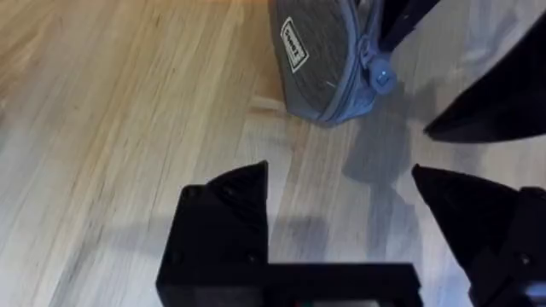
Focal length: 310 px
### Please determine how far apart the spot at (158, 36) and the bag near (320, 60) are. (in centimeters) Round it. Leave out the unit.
15

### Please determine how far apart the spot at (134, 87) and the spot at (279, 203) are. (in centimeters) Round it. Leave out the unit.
16

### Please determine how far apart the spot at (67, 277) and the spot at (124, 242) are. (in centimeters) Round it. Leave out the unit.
4

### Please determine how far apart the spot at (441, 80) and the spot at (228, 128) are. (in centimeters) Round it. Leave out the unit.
21

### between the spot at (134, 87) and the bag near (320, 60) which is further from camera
spot at (134, 87)

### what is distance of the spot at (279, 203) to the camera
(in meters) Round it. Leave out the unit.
0.25

